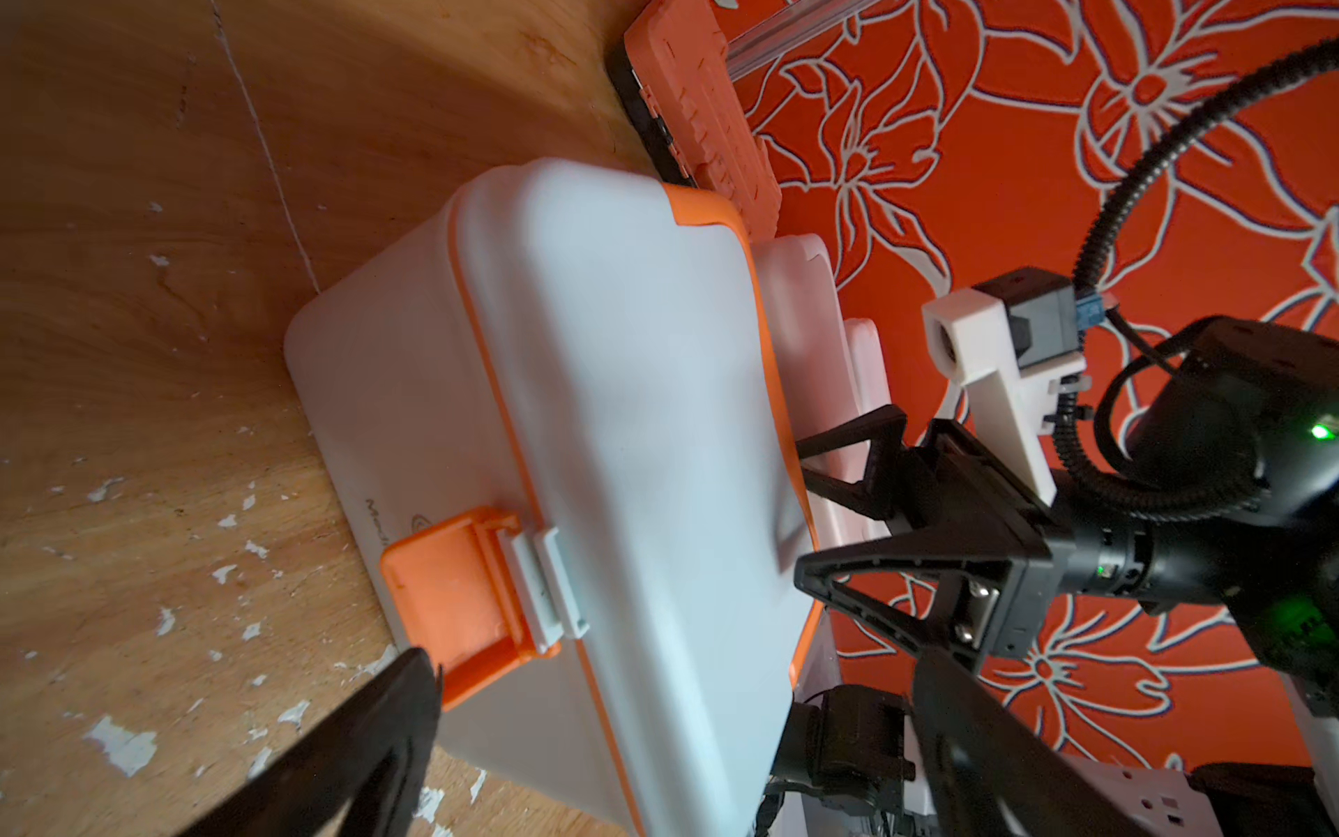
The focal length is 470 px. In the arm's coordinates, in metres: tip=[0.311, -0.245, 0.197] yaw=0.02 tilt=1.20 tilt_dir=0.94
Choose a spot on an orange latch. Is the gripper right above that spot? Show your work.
Orange latch: at (448, 577)
Where the gripper would land: (456, 650)
Gap right in the image ≈ -0.007 m
Gap up in the image ≈ 0.018 m
Image right, in the arm's axes = (cos(yaw), sin(yaw)) = (cos(0.02), sin(0.02)) = (1.000, 0.020)
Image up, in the arm's axes = (-sin(yaw), cos(yaw)) = (-0.020, 1.000)
Move = gap right · image right + gap up · image up = -0.007 · (1.000, 0.020) + 0.018 · (-0.020, 1.000) = (-0.007, 0.018) m
Goal = tip + move = (0.311, -0.245) + (-0.007, 0.018) = (0.304, -0.227) m
Distance to move = √((-0.007)² + 0.018²) = 0.019 m
Lined up (within 0.02 m)? 0.019 < 0.02, so yes
